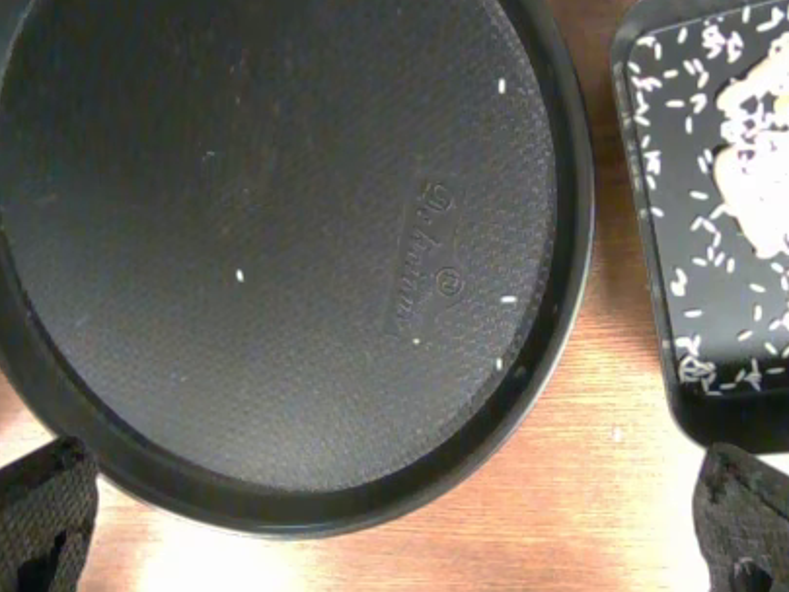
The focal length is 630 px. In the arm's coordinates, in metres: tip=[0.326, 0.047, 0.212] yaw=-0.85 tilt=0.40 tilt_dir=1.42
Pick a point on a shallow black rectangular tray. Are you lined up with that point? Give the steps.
Shallow black rectangular tray: pixel (780, 415)
Spot straight below the gripper: (512, 261)
Offset right in the image ≈ 0.116 m
Offset up in the image ≈ -0.059 m
Image right, in the arm's axes = (cos(yaw), sin(yaw)) = (cos(-0.85), sin(-0.85)) = (0.660, -0.751)
Image up, in the arm's axes = (-sin(yaw), cos(yaw)) = (0.751, 0.660)
Move = offset right × image right + offset up × image up = 0.116 × (0.660, -0.751) + (-0.059) × (0.751, 0.660) = (0.032, -0.126) m
New position = tip + move = (0.326, 0.047) + (0.032, -0.126) = (0.358, -0.079) m
Length of the move = √(0.032² + (-0.126)²) = 0.130 m
Lined up (within 0.02 m)? 0.130 ≥ 0.02, so no
